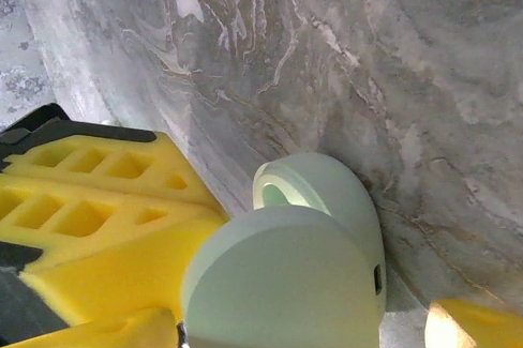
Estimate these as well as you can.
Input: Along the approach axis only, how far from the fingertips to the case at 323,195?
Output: 1.5cm
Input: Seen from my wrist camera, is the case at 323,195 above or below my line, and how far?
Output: up 2.4cm
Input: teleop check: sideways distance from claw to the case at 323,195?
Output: right 0.6cm
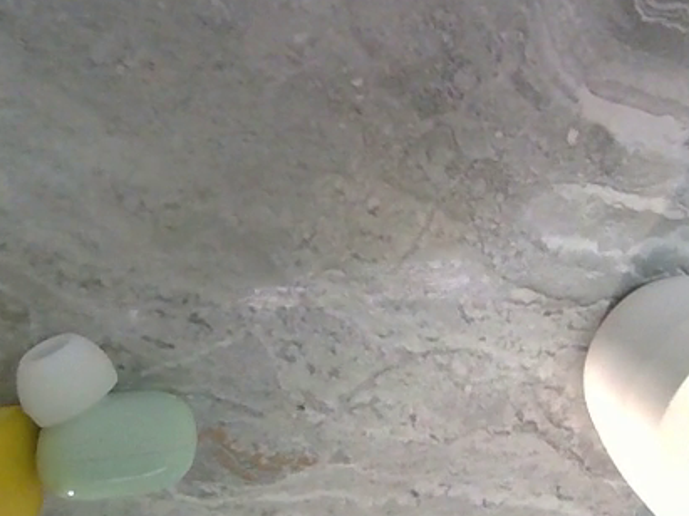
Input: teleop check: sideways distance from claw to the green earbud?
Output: left 3.6cm
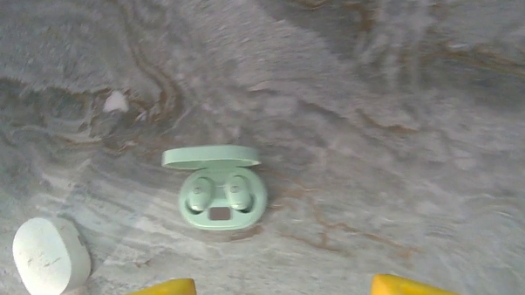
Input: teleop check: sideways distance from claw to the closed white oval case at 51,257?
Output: left 15.8cm
